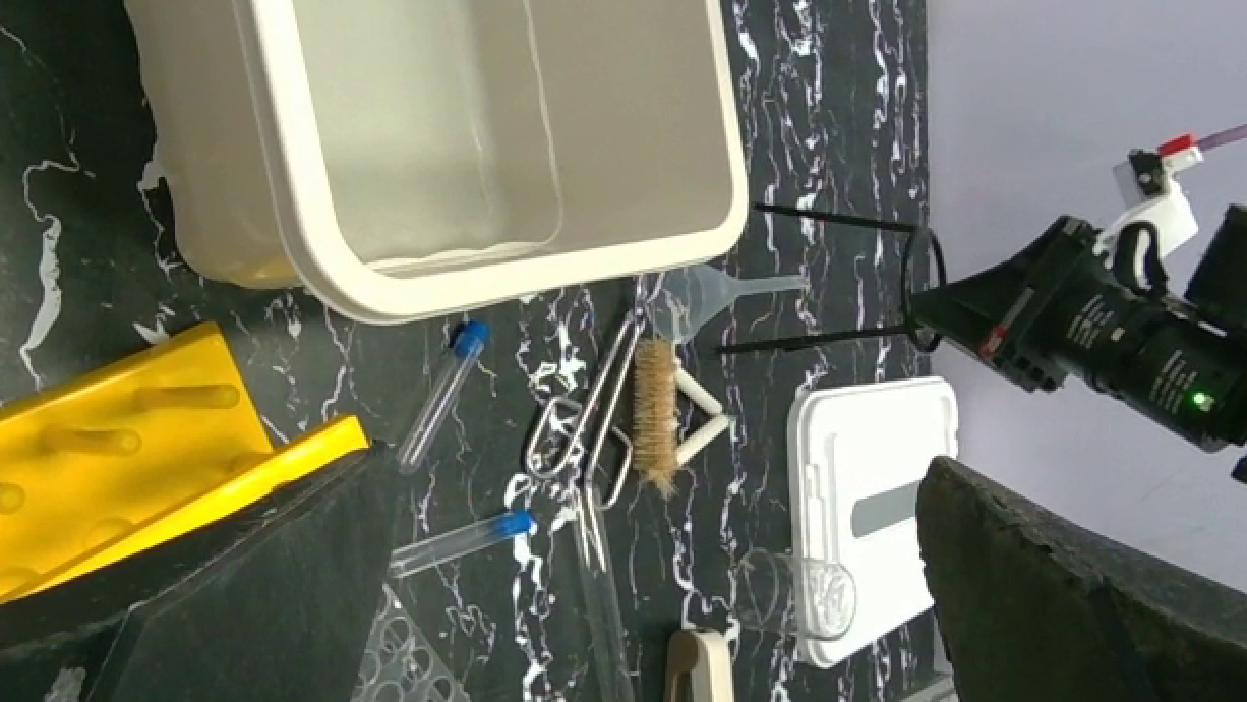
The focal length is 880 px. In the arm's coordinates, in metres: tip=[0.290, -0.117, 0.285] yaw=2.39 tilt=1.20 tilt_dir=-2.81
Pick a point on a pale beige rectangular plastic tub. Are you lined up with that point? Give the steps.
Pale beige rectangular plastic tub: at (424, 17)
Spot straight below the gripper: (111, 439)
Offset right in the picture ≈ 0.135 m
Offset up in the picture ≈ 0.208 m
Picture right, in the arm's axes = (cos(yaw), sin(yaw)) = (cos(2.39), sin(2.39)) = (-0.731, 0.683)
Picture up, in the arm's axes = (-sin(yaw), cos(yaw)) = (-0.683, -0.731)
Move = offset right × picture right + offset up × picture up = 0.135 × (-0.731, 0.683) + 0.208 × (-0.683, -0.731) = (-0.241, -0.060) m
New position = tip + move = (0.290, -0.117) + (-0.241, -0.060) = (0.049, -0.177) m
Distance to move = √((-0.241)² + (-0.060)²) = 0.248 m
Lined up (within 0.02 m)? 0.248 ≥ 0.02, so no
